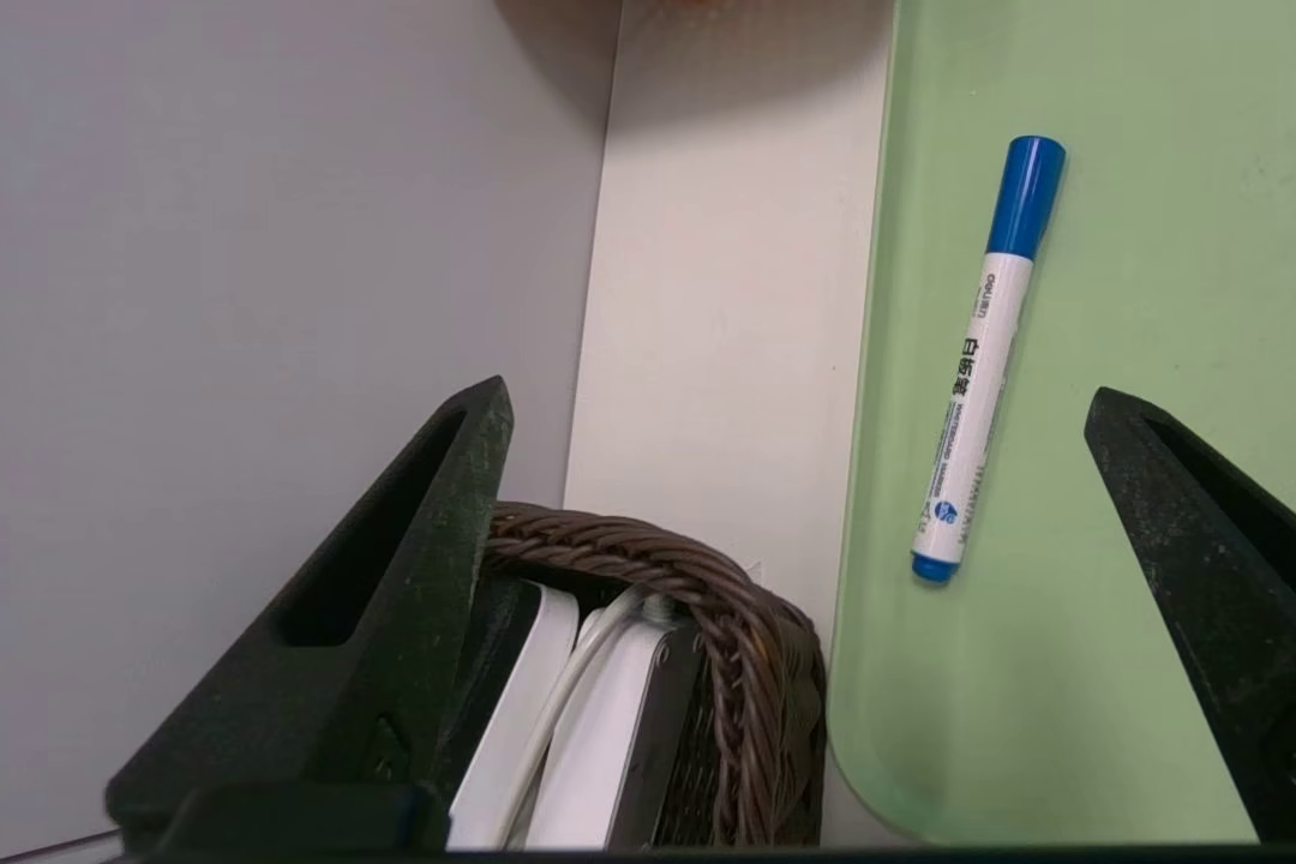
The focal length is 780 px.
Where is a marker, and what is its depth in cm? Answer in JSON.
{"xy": [988, 359], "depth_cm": 24.2}
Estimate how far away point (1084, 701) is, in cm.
22.8
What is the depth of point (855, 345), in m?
0.290
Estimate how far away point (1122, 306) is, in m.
0.234
